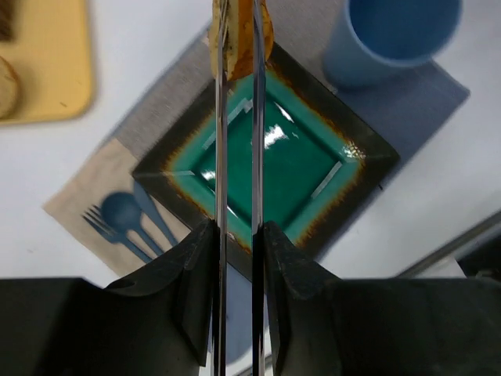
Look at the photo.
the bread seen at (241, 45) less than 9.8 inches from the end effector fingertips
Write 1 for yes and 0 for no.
1
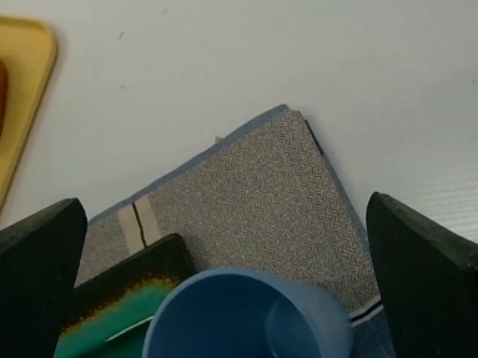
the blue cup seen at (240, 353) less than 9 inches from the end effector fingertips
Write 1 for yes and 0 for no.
1
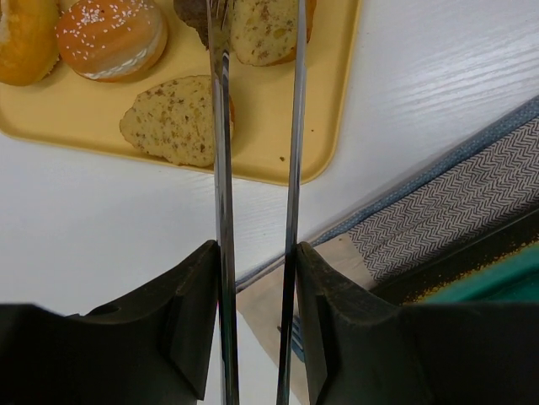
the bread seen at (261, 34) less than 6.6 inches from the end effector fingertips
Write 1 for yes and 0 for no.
1
